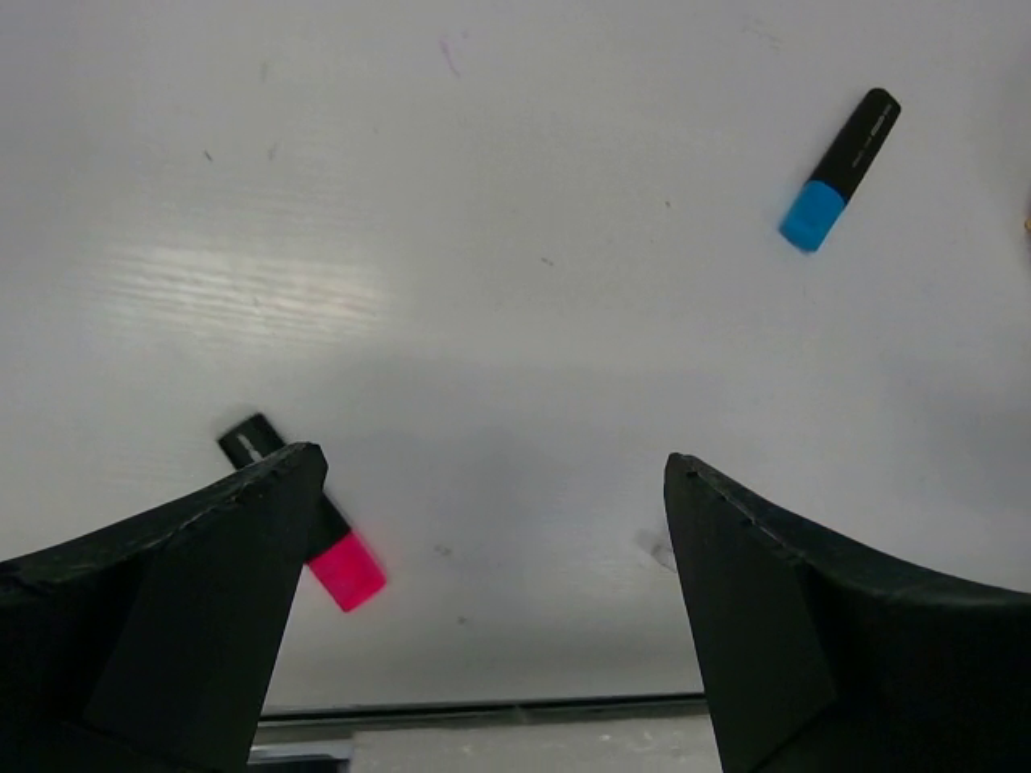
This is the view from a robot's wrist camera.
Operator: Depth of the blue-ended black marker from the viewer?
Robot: Roughly 355 mm
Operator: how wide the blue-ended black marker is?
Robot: Roughly 25 mm
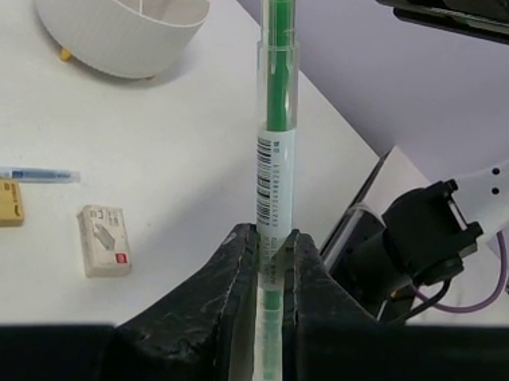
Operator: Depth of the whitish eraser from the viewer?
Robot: Roughly 408 mm
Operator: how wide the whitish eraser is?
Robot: Roughly 33 mm
